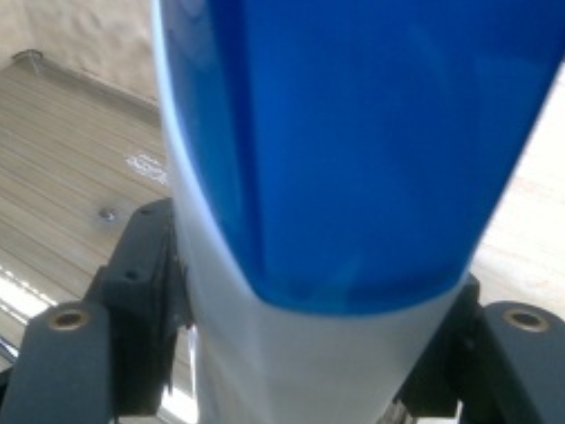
The 3D distance between pixel (447, 369) and pixel (552, 108) comes to 0.27 m.
Seen from the camera, of pixel (79, 245) and pixel (68, 151) the further one is pixel (68, 151).
The camera sees pixel (447, 369) at a depth of 0.08 m.
The scene depth at pixel (552, 108) is 0.30 m.
The camera is separated from pixel (548, 153) by 0.27 m.
